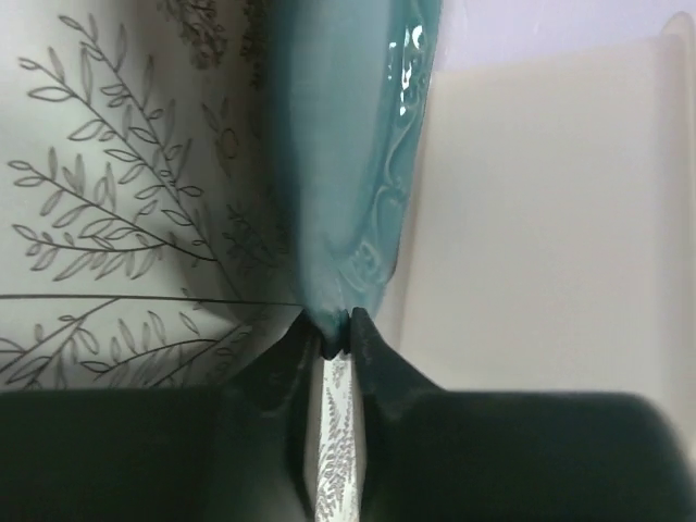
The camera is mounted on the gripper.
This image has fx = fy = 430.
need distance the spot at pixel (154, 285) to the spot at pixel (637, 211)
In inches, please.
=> 9 in
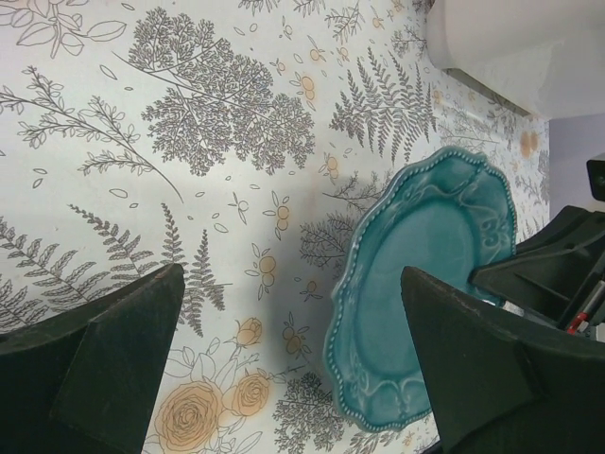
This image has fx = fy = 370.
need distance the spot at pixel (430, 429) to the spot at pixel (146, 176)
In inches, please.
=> 14 in
